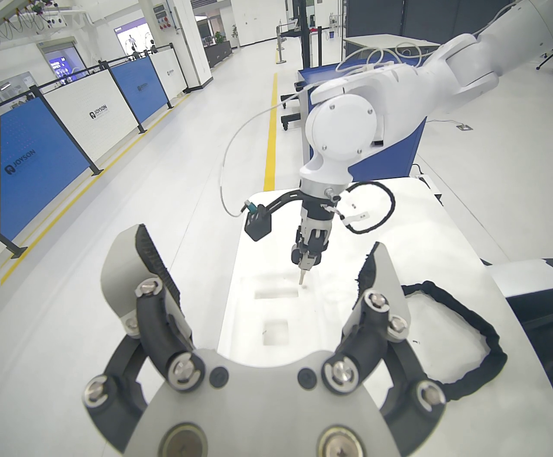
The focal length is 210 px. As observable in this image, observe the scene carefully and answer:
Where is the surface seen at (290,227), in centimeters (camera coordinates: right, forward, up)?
(7.9, 63.7, 1.3)

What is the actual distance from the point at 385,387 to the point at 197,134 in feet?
11.696

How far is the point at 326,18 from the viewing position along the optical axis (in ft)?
16.551

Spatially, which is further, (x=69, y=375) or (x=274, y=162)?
(x=274, y=162)

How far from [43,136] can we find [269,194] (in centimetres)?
313.5

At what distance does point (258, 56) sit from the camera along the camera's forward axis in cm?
592.8

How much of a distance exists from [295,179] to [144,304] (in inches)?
74.67

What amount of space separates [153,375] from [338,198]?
1.253m

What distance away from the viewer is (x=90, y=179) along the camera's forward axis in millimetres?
2801

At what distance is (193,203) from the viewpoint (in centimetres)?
190.1

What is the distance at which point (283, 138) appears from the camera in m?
2.482

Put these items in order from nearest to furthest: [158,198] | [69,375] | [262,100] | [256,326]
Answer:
[256,326]
[69,375]
[158,198]
[262,100]

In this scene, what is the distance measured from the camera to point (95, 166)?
9.305 feet

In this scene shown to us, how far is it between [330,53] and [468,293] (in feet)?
19.972

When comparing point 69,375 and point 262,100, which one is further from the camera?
point 262,100

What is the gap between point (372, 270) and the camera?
100mm

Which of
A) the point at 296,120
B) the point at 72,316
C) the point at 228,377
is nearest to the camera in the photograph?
the point at 228,377

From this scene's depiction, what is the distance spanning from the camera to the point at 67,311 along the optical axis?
1.325m

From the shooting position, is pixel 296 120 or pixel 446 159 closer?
pixel 446 159

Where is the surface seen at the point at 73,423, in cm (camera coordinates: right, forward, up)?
(-93.0, 87.0, -93.0)

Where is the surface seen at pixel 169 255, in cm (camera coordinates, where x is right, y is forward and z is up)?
(-70.5, 151.1, -16.9)

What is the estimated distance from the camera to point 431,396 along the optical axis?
5.7 cm

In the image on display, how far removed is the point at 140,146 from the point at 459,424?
4.266 meters
